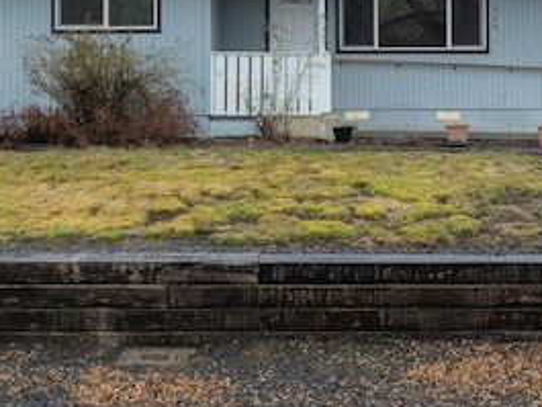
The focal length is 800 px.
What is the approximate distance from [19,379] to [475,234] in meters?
3.11

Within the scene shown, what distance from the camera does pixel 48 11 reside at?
1148 centimetres

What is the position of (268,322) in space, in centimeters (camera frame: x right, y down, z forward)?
(-1, 65, 459)

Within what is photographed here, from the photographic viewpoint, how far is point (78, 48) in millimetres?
10228

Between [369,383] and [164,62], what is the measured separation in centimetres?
805

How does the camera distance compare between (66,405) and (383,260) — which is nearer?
(66,405)

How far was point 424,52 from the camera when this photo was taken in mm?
12202

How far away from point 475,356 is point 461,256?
723 mm

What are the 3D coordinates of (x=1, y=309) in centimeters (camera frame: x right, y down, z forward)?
(-150, 57, 465)

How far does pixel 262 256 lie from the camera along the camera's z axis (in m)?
4.79

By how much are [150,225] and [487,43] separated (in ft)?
26.1

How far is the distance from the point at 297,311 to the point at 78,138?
20.7 ft

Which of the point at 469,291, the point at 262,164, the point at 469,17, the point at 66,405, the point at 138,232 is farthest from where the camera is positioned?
the point at 469,17

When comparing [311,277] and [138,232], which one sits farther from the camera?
[138,232]

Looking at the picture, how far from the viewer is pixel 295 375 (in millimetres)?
4070

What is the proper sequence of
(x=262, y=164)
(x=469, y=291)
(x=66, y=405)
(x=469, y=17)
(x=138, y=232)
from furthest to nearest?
1. (x=469, y=17)
2. (x=262, y=164)
3. (x=138, y=232)
4. (x=469, y=291)
5. (x=66, y=405)

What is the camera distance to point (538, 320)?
451cm

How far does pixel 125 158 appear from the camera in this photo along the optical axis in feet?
29.3

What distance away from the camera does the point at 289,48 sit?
40.4 feet

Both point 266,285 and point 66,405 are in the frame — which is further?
point 266,285

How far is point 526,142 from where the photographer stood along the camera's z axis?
35.5ft

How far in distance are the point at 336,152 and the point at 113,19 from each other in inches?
167

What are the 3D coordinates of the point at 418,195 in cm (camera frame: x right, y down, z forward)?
(124, -8, 671)
